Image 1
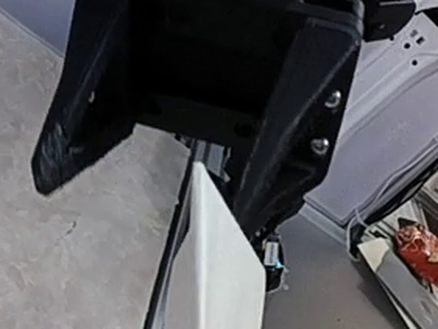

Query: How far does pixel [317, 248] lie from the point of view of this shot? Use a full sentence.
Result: Along the camera's viewing axis, pixel [317, 248] is 77.0 centimetres out.
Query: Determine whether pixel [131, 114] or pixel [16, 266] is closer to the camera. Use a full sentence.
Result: Of pixel [131, 114] and pixel [16, 266], nearest the camera position is pixel [131, 114].
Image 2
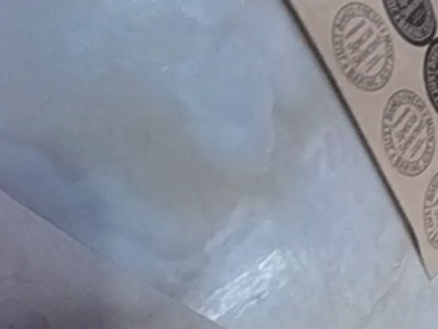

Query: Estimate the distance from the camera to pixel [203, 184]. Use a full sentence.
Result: The range from the camera to pixel [203, 184] is 11.6 centimetres.
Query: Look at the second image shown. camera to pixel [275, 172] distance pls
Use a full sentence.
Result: From the lens, pixel [275, 172] is about 12.6 centimetres away.
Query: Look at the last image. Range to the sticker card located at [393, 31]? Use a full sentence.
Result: The scene depth at the sticker card located at [393, 31] is 15.0 centimetres.
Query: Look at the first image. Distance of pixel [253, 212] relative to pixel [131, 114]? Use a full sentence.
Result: The distance of pixel [131, 114] from pixel [253, 212] is about 7.2 centimetres.
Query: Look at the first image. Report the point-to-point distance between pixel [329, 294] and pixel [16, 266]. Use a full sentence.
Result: The Euclidean distance from pixel [329, 294] to pixel [16, 266] measures 43.2 centimetres.
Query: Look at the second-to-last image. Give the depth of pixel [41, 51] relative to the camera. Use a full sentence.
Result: The camera is separated from pixel [41, 51] by 65.6 centimetres.
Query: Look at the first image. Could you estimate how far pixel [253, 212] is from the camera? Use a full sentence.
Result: The scene depth at pixel [253, 212] is 16.3 centimetres.
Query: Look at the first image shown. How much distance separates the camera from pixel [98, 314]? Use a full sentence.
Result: The distance from the camera to pixel [98, 314] is 45.8 centimetres.
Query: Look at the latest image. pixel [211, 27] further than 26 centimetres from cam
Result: no
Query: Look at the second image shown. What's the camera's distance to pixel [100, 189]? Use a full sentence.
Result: The estimated depth of pixel [100, 189] from the camera is 10.3 centimetres.
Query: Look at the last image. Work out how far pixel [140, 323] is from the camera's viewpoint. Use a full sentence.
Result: The scene depth at pixel [140, 323] is 10.7 centimetres.
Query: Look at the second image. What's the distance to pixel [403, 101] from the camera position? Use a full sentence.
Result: The camera sees pixel [403, 101] at a depth of 15.0 centimetres.
